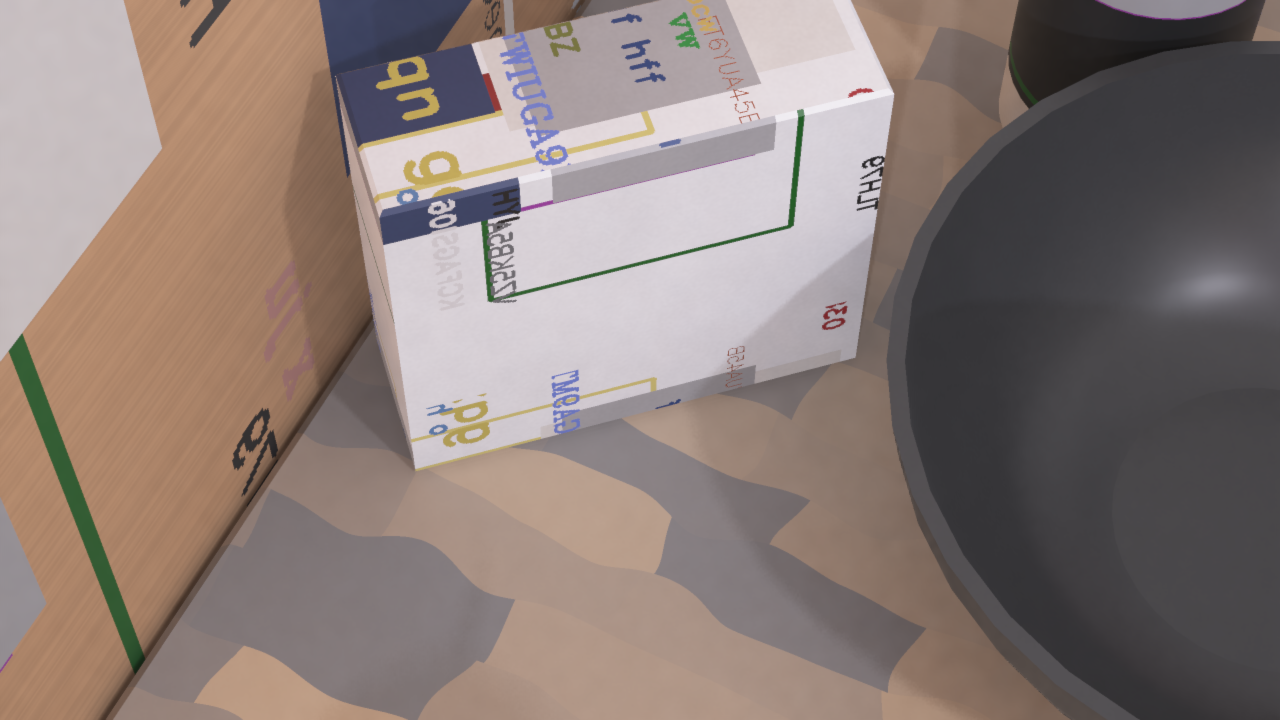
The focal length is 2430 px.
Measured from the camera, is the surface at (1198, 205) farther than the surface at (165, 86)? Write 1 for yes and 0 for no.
1
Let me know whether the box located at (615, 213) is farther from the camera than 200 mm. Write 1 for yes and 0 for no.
1
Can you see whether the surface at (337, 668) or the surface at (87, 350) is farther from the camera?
The surface at (337, 668)
